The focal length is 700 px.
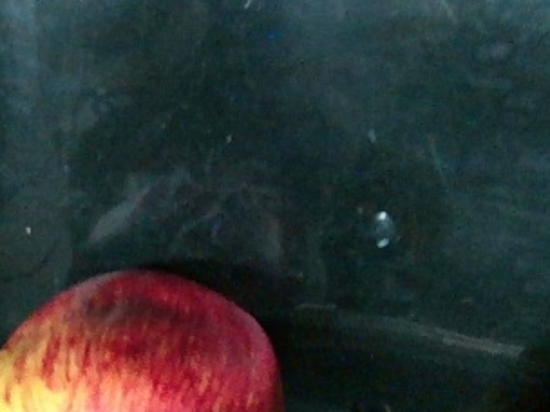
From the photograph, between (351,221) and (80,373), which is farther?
(351,221)

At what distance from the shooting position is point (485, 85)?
0.161 m

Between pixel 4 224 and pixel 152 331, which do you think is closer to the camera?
pixel 152 331

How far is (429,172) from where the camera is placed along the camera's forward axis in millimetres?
168

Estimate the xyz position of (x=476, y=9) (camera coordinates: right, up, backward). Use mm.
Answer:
(43, 43, -156)

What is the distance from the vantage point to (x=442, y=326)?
18.1 cm

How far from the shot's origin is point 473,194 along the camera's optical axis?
0.170 meters

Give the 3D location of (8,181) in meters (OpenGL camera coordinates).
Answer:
(-0.068, 0.006, -0.173)

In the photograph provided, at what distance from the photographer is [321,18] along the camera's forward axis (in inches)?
6.21

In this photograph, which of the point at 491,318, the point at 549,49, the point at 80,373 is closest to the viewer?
the point at 80,373

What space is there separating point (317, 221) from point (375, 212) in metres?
0.014

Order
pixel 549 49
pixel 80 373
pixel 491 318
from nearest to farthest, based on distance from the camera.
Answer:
1. pixel 80 373
2. pixel 549 49
3. pixel 491 318

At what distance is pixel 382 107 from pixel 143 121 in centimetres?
5.6

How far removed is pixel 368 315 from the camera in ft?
0.595

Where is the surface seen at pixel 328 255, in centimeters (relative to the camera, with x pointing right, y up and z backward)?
(1.3, -1.2, -17.7)

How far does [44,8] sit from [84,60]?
1.5 centimetres

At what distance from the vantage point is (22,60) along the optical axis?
0.535 feet

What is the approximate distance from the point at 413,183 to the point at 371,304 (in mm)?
33

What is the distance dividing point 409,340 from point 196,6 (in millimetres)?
98

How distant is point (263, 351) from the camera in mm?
156

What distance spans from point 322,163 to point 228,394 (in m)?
0.061

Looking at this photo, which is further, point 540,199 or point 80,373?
point 540,199

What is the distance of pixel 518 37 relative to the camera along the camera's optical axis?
6.21 inches
